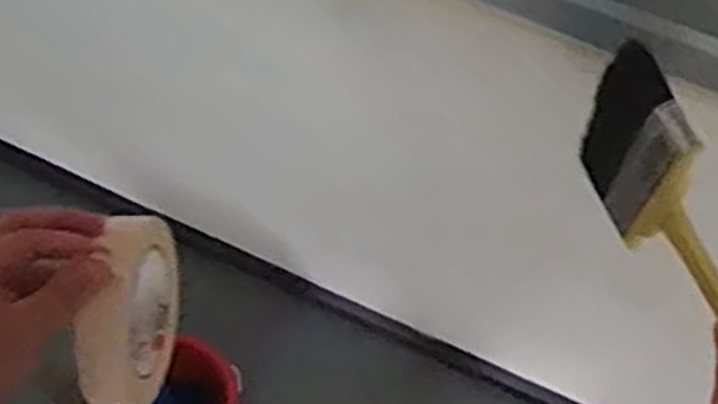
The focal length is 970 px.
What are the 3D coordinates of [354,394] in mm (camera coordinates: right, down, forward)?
(-6, 316, 1600)

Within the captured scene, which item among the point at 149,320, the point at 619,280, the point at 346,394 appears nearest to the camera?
the point at 149,320

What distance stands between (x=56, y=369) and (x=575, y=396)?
3.635ft

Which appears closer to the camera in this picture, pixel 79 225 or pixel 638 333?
pixel 79 225

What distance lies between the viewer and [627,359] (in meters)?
1.451

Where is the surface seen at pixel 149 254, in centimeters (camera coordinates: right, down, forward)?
(-12.6, 3.1, 59.6)

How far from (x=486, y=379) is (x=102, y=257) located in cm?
110.1

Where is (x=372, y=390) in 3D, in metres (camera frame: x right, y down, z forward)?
(0.023, 0.308, 1.598)

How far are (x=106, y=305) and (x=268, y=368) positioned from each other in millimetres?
1074

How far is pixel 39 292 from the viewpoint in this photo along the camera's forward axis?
528 mm

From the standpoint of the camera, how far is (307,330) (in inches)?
62.50

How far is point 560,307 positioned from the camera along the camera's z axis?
1471 millimetres

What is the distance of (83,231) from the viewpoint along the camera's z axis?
0.561 metres

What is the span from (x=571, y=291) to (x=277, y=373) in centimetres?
49.9

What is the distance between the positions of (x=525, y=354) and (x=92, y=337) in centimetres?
106.5

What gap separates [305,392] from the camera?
1.604 metres

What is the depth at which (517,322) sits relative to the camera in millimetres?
1503

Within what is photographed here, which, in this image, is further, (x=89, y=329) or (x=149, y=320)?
(x=149, y=320)

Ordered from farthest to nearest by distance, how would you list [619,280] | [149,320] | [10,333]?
[619,280] → [149,320] → [10,333]

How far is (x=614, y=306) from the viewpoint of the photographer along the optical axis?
144.2 cm

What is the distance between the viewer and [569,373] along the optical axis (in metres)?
1.497

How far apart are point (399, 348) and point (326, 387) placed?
0.452 feet

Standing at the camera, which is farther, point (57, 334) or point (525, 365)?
point (525, 365)
